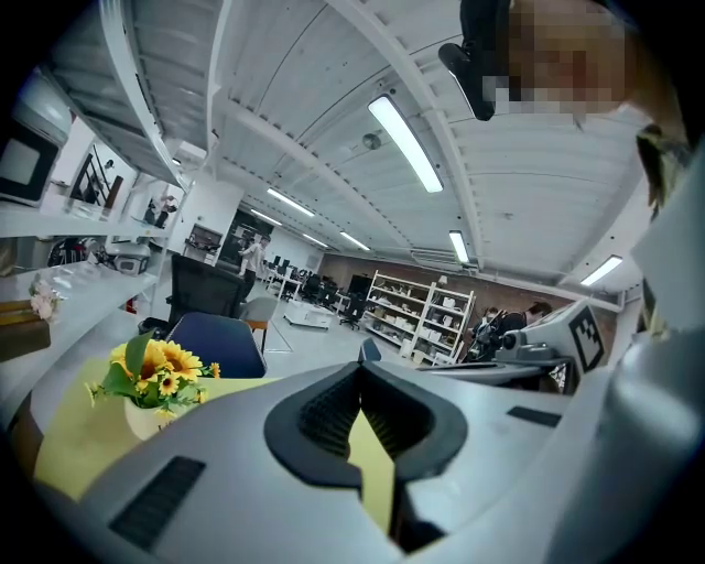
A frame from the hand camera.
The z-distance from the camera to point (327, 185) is 3101 millimetres.
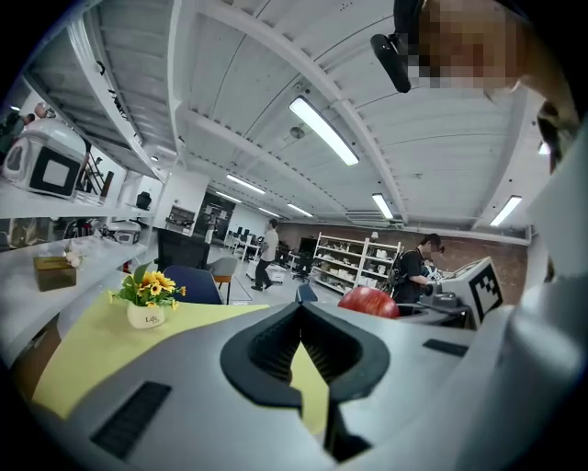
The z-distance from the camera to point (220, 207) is 4800 millimetres.
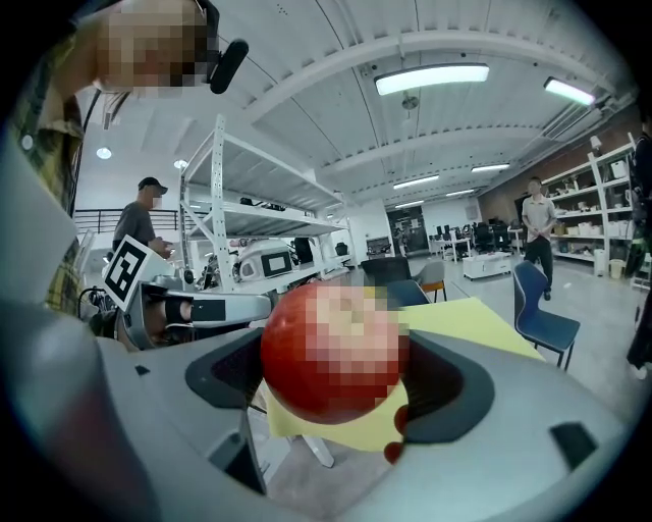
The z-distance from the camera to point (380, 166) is 3343 millimetres.
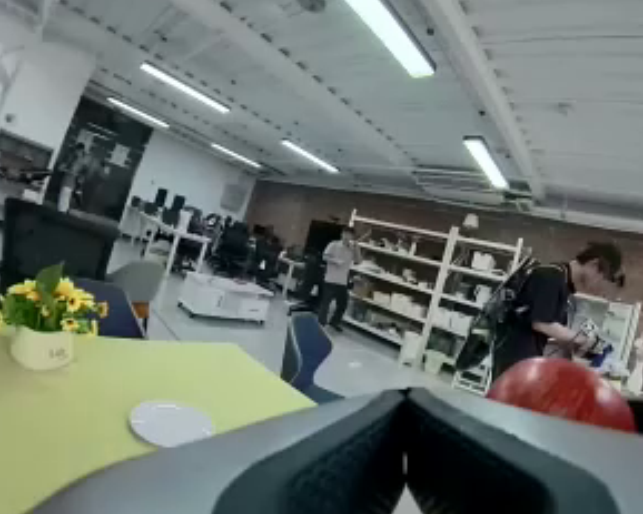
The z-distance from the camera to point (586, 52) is 1585 millimetres.
